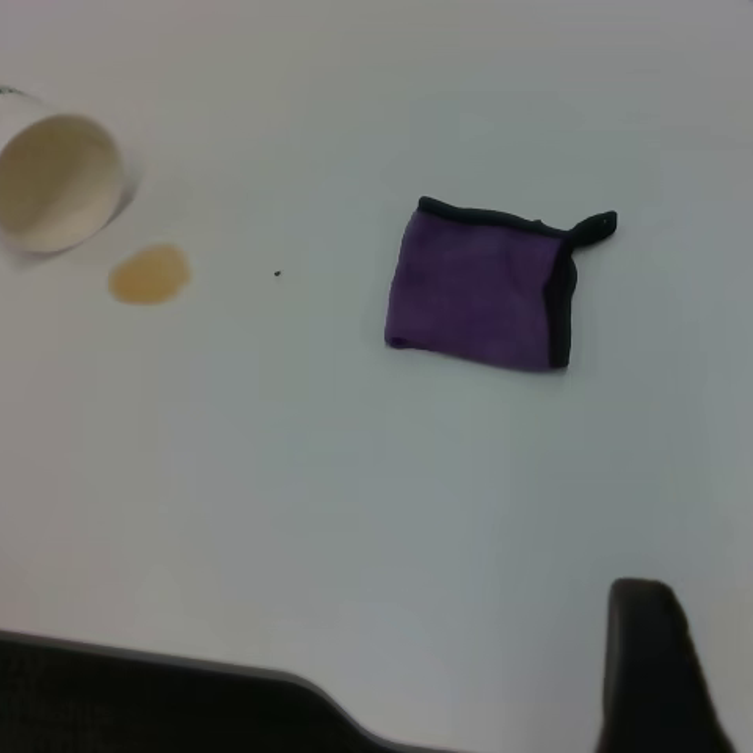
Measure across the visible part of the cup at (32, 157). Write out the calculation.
Actual size ≈ 8.6 cm
Endpoints: (2, 235), (52, 106)
Apparent size = √((52 - 2)² + (235 - 106)²) = 138 px
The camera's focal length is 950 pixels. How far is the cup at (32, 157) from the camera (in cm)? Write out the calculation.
Distance from the camera = focal length · actual size / apparent size = 950 · 8.6 / 138 = 59.2 cm
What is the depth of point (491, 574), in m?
0.495
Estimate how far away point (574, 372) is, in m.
0.564
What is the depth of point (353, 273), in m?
0.600
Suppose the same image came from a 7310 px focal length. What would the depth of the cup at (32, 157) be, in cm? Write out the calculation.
Distance from the camera = focal length · actual size / apparent size = 7310 · 8.6 / 138 = 455.6 cm
